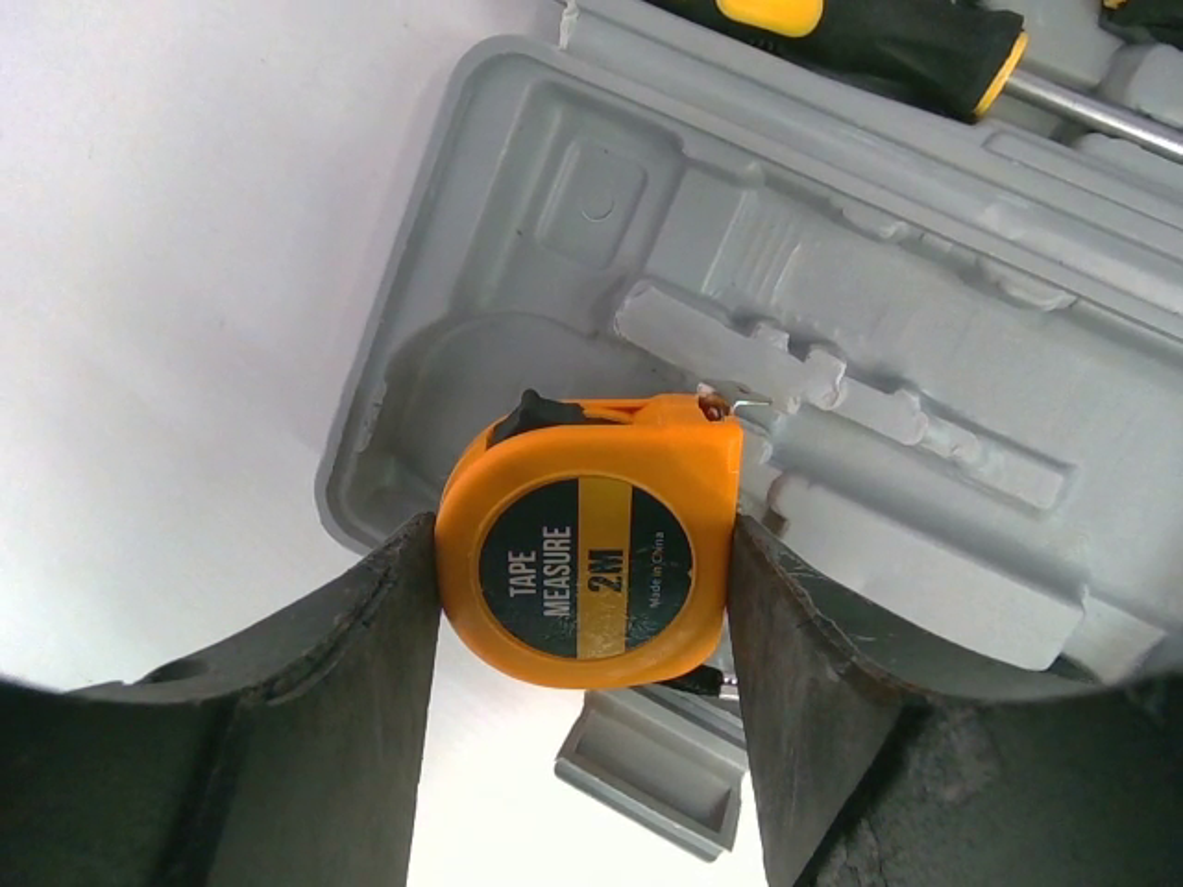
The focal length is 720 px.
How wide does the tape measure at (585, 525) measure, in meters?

The span of the tape measure at (585, 525) from edge to edge is 0.054 m.

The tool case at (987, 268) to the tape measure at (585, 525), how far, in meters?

The tape measure at (585, 525) lies at a distance from the tool case at (987, 268) of about 0.091 m.

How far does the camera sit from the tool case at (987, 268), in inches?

The distance from the camera to the tool case at (987, 268) is 5.3 in.

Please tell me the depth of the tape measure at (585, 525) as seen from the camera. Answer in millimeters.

From the viewpoint of this photo, the tape measure at (585, 525) is 133 mm away.

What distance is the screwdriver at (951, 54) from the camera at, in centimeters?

From the lens, the screwdriver at (951, 54) is about 12.7 cm away.

